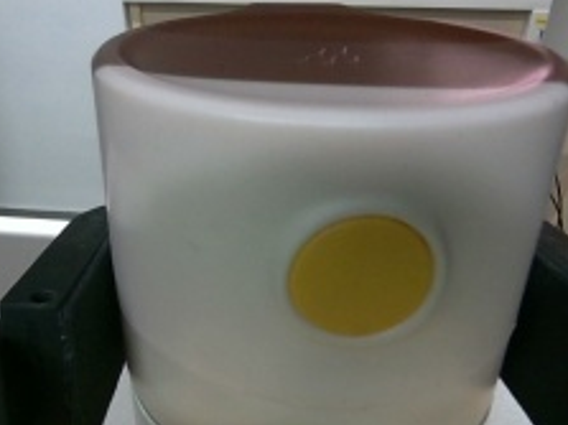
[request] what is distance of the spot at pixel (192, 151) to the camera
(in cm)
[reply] around 5.5 cm
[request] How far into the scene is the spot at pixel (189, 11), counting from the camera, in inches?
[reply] around 52.4 in
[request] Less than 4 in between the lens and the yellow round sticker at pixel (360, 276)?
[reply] yes
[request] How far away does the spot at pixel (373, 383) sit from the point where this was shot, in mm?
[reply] around 67 mm
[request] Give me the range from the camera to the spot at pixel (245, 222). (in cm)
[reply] around 5.6 cm
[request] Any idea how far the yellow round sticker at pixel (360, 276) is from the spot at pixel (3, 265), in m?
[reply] around 0.235 m
